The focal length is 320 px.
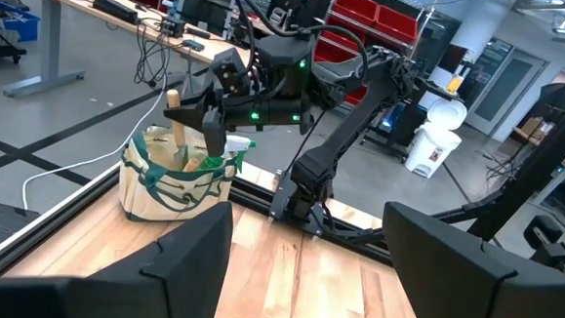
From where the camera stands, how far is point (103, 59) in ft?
10.494

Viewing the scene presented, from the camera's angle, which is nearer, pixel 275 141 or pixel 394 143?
pixel 275 141

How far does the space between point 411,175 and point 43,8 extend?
12.138 feet

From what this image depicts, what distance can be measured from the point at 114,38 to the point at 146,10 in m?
2.080

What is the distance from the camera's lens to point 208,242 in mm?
82

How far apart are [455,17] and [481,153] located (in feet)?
7.273

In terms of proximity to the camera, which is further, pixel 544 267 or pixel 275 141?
pixel 275 141

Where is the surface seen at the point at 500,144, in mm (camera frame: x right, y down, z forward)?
(3569, -231, 5148)

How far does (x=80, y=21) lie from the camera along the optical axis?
378.0 cm

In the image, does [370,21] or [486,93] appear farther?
[486,93]

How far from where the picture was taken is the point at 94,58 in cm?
315.0

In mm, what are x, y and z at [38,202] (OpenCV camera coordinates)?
(-1172, 209, 1494)

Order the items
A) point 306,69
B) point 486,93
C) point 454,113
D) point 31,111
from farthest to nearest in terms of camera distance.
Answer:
point 486,93 → point 454,113 → point 31,111 → point 306,69

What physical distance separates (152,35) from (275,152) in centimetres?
150.9

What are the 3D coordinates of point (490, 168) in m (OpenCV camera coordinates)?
(3.290, 0.148, 4.965)

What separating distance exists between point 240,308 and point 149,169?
0.255m

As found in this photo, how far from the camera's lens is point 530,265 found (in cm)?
6.1

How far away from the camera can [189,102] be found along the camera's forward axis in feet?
1.567

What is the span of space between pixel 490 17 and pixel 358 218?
5098mm

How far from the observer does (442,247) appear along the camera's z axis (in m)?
0.073

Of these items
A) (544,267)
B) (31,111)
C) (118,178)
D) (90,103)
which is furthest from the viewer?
(90,103)

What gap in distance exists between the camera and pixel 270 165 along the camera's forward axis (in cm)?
275.5

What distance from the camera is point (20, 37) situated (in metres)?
2.679
